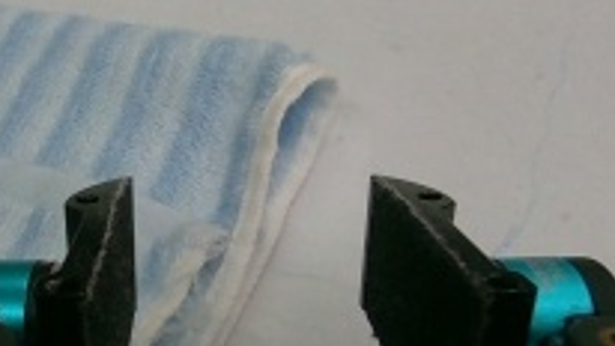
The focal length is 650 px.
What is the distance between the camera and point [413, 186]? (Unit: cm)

10.3

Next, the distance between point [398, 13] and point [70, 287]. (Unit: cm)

16.3

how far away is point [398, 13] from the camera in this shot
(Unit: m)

0.210

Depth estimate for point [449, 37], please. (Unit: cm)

20.3

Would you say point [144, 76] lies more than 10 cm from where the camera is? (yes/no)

Yes

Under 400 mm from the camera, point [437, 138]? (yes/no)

Yes

